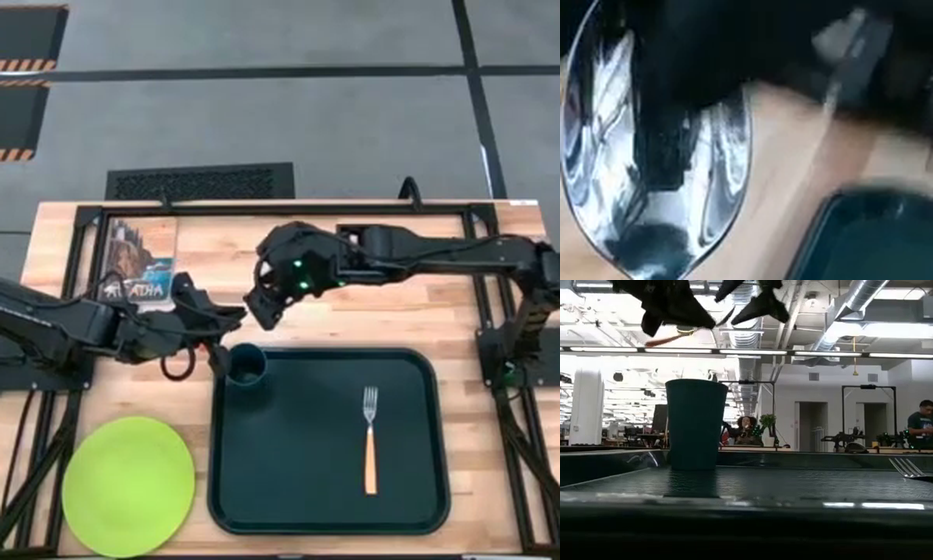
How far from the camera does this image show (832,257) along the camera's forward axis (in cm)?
45.9

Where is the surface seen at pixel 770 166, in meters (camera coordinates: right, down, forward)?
(0.017, 0.023, 0.542)

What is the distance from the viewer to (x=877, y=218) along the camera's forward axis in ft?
1.655

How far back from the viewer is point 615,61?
0.108 metres

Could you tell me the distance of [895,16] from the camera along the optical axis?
605mm

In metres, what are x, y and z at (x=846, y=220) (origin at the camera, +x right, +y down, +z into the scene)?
(0.072, 0.061, 0.490)

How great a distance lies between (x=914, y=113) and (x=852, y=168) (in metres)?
0.098

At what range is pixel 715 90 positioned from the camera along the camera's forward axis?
9.4cm

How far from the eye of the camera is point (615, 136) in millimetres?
107

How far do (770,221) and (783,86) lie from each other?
211 mm

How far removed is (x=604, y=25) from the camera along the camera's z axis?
0.108m

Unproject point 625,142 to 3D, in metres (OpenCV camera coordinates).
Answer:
(-0.021, 0.000, 0.107)

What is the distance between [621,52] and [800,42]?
3.1 centimetres

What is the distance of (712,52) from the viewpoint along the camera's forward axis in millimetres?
91

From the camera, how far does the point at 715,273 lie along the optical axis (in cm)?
42.7
